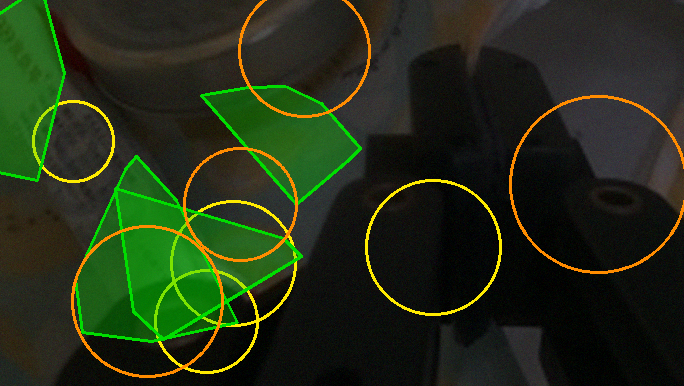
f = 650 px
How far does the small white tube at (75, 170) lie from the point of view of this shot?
15.4 cm

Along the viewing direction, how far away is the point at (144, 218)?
14.8 cm

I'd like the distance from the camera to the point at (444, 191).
8.5 cm

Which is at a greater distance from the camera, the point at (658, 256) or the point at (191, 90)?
the point at (191, 90)

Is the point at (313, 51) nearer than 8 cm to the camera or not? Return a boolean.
false

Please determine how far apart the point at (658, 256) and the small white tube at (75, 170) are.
12.9 cm

